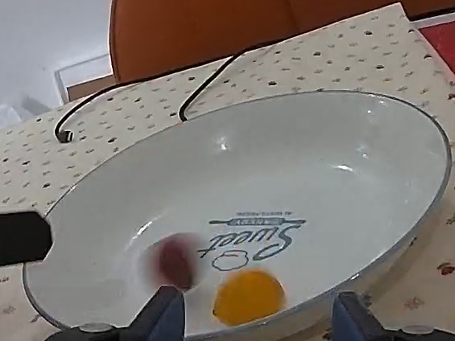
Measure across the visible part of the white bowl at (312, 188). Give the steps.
Real span ≈ 18.9 cm
Opposite edges: (37, 307), (447, 146)
Span in the image = sqrt((447 - 37)^2 + (307 - 146)^2) = 440 px
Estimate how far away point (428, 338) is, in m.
0.09
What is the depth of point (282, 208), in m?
0.31
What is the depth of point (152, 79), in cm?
62.2
